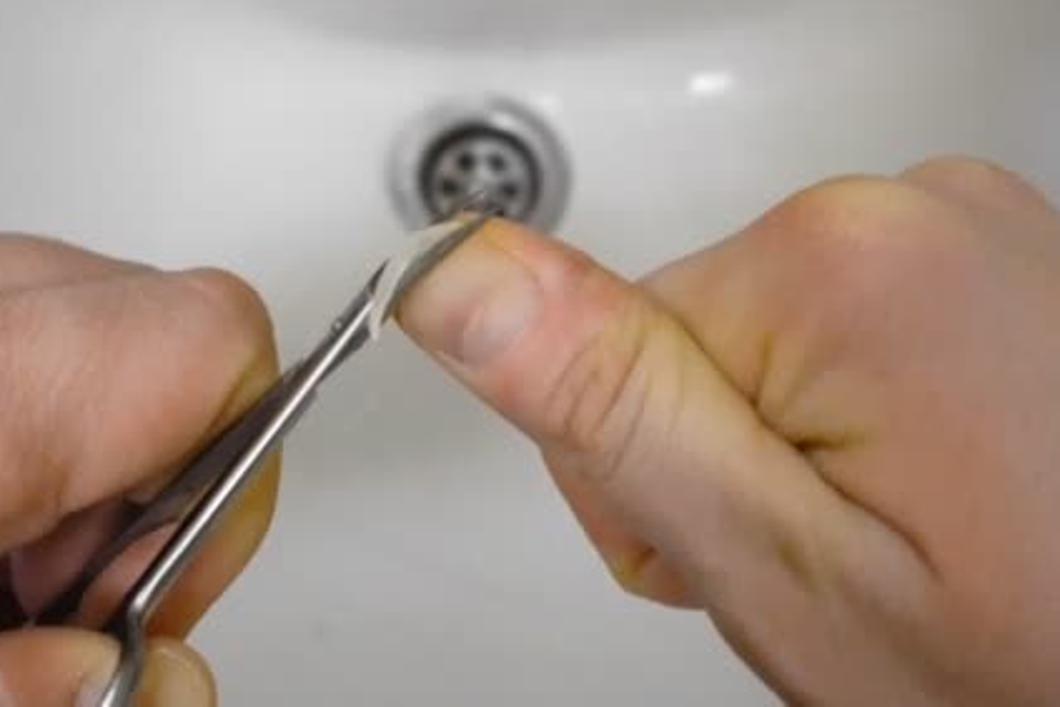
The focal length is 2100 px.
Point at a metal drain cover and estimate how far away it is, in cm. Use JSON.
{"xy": [479, 164], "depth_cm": 76.9}
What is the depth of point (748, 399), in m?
0.541
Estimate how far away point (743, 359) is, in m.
0.543
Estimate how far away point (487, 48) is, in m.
0.773
